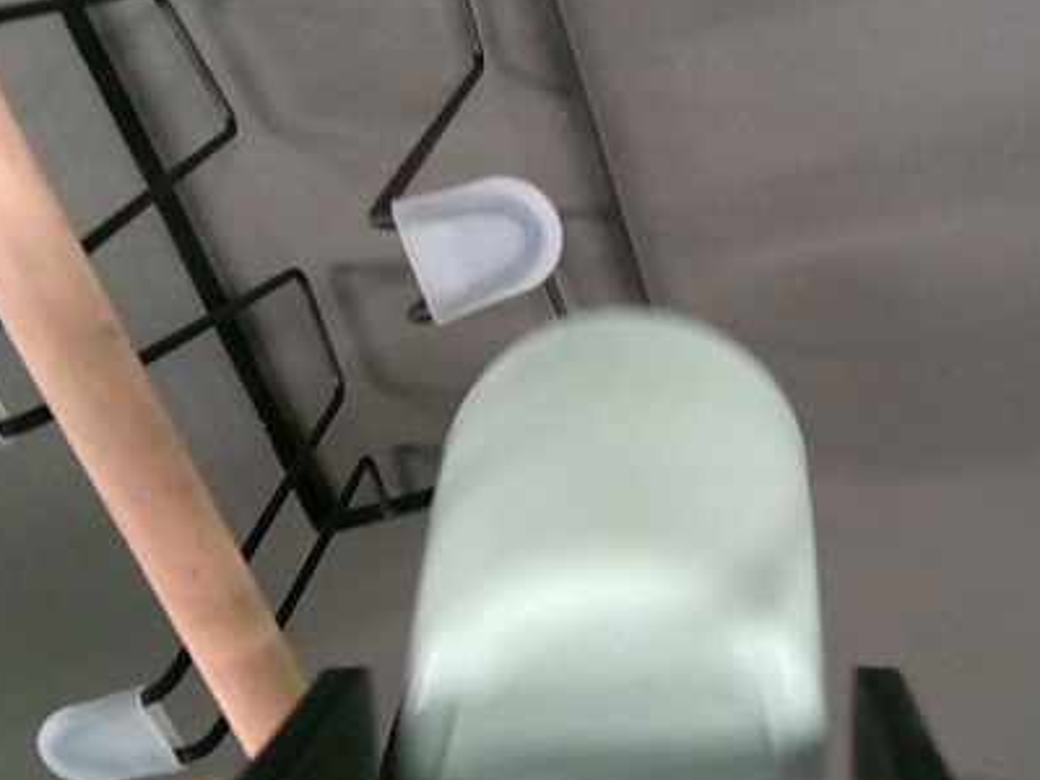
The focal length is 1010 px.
<question>Quick check: is the blue-capped peg less than 1.4 inches wide? Answer in JSON.</question>
<answer>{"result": true}</answer>
<question>Does the pale green cup need to move down or up in the image so that it reaches the blue-capped peg? Answer in JSON.</question>
<answer>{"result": "up"}</answer>
